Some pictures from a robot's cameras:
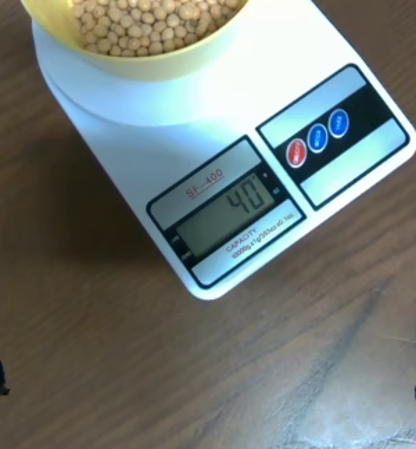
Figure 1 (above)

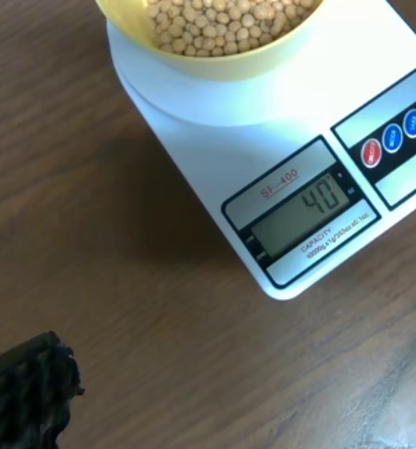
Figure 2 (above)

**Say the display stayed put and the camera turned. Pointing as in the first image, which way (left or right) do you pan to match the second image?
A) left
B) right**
A)

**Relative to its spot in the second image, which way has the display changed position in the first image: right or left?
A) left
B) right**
A)

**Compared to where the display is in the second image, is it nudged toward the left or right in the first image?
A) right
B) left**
B)

